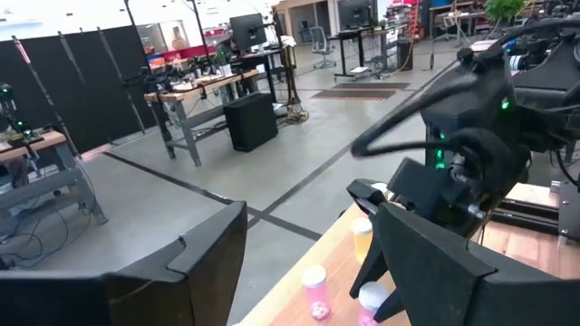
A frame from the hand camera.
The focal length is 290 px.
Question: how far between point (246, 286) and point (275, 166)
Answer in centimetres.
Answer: 150

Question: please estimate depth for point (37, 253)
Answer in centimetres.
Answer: 228

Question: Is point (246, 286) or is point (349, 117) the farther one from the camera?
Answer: point (349, 117)

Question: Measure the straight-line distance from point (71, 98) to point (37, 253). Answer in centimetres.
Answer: 236

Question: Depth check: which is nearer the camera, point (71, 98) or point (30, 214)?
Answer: point (30, 214)

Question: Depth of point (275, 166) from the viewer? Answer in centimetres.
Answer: 300

